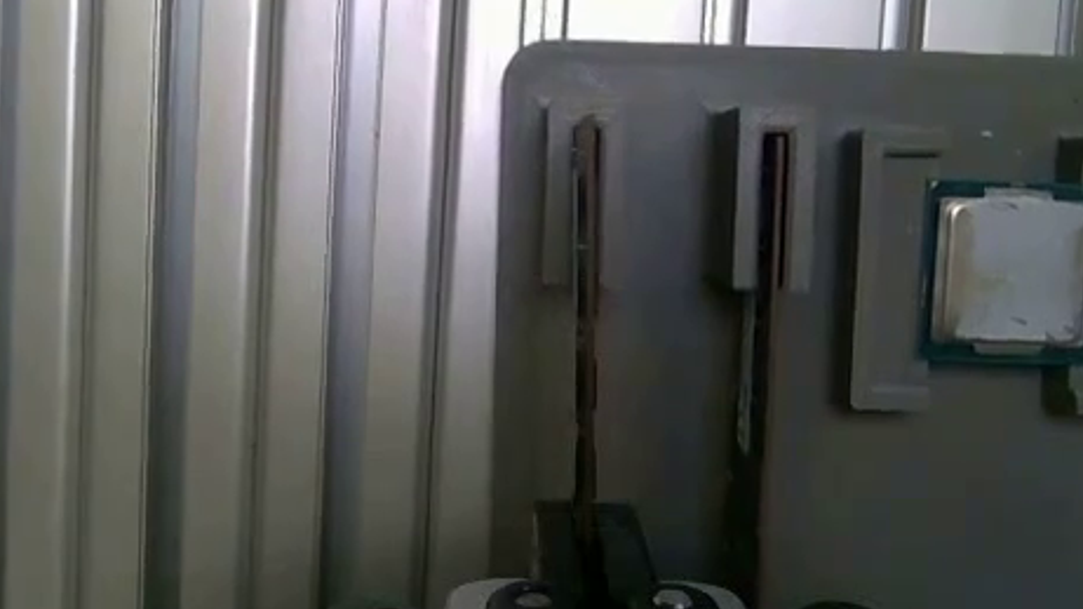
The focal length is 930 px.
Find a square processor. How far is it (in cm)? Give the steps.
Pixel: (1013, 248)
Edges: (1010, 364), (1016, 183)
Span in pixels = √((1016 - 1010)² + (364 - 183)²) = 181 px
Physical span ≈ 3.7 cm
Distance = focal length · physical span / span in pixels = 930 · 3.7 / 181 = 19.0 cm
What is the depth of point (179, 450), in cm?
20.5
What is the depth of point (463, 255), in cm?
20.2
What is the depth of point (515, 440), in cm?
20.1
